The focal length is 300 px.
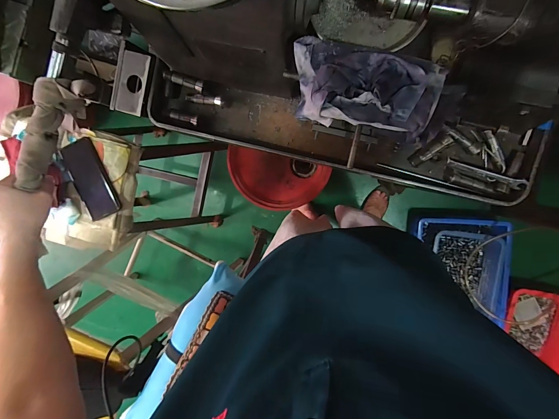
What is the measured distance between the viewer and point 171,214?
133.2 centimetres

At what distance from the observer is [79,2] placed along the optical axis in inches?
13.54

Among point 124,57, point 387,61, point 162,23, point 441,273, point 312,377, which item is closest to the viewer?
point 312,377

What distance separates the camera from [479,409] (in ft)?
0.531

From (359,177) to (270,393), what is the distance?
3.488ft

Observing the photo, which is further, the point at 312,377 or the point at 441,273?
the point at 441,273

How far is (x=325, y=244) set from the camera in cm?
44.0

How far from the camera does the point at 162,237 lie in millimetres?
1218

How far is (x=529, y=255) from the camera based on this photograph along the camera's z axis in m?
1.327

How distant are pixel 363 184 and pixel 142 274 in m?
1.067

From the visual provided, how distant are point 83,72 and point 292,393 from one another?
865 mm

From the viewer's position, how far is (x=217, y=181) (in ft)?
4.219

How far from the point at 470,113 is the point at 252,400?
1.735ft

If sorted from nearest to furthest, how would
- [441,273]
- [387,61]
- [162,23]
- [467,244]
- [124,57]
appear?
[387,61], [162,23], [441,273], [124,57], [467,244]

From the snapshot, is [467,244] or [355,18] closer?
[355,18]

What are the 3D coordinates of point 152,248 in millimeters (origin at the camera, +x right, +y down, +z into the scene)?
(-566, 170, 1372)

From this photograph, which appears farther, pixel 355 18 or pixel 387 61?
pixel 355 18

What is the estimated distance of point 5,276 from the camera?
0.340m

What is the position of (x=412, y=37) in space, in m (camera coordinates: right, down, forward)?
(0.163, -0.212, 0.361)

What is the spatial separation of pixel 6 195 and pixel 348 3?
1.612 ft

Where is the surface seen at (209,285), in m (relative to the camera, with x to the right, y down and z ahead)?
(-0.141, 0.151, 0.626)

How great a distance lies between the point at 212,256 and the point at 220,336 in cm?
101.6

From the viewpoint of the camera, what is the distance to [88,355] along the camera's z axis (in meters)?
0.626
